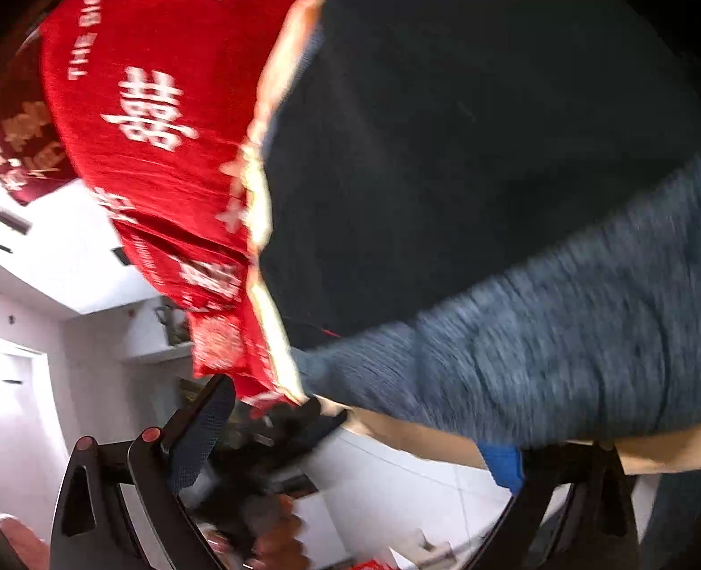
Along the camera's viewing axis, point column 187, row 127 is 39.0cm out.
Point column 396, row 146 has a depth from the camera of 10.7cm.
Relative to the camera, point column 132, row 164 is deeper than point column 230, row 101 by 7.6cm.
